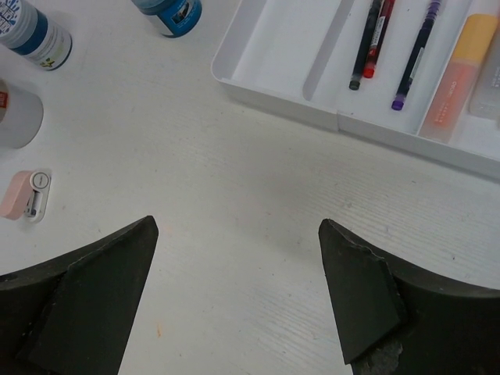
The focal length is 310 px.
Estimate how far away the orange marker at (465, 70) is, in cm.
24.0
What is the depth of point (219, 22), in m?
0.359
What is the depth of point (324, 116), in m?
0.269
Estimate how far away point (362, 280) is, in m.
0.097
